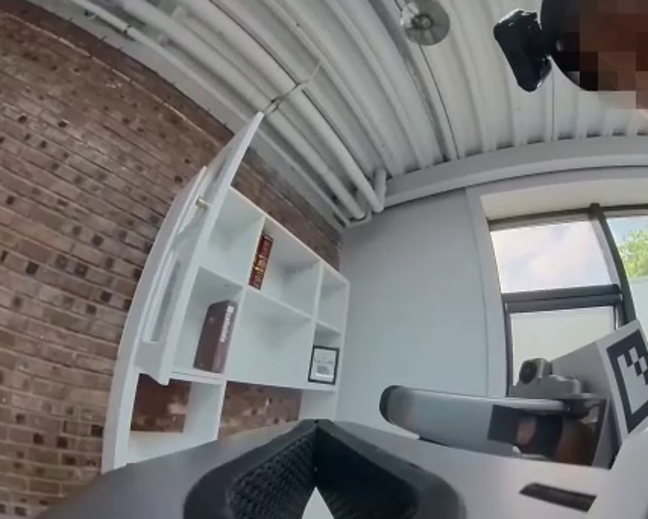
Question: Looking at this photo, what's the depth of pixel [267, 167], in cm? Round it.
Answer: 148

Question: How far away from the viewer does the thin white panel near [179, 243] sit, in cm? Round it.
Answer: 59

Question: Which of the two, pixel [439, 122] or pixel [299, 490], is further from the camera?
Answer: pixel [439, 122]

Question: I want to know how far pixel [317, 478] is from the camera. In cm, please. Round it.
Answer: 8

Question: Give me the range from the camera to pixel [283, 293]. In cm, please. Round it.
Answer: 122

